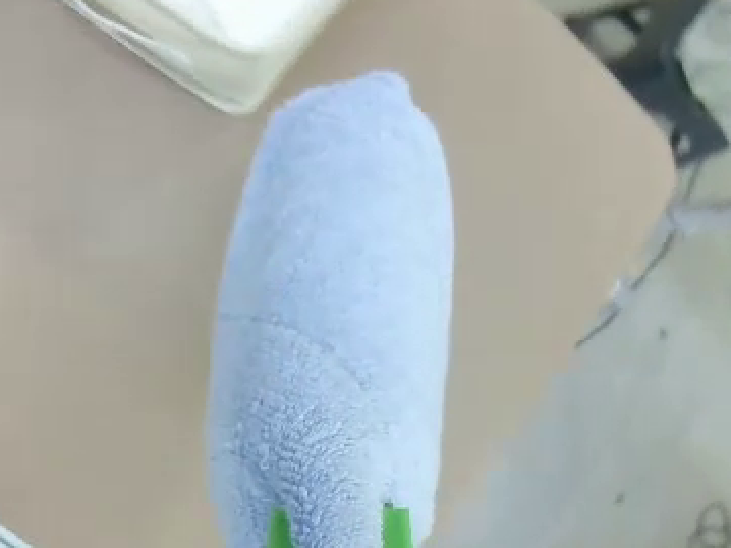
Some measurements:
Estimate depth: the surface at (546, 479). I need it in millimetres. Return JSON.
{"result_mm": 1655}
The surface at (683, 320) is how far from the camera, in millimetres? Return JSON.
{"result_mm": 1782}
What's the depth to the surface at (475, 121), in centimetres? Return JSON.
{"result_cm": 58.7}
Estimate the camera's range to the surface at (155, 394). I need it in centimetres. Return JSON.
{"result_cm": 51.1}
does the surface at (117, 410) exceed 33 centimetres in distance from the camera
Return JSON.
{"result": true}
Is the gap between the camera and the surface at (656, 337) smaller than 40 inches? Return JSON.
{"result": false}
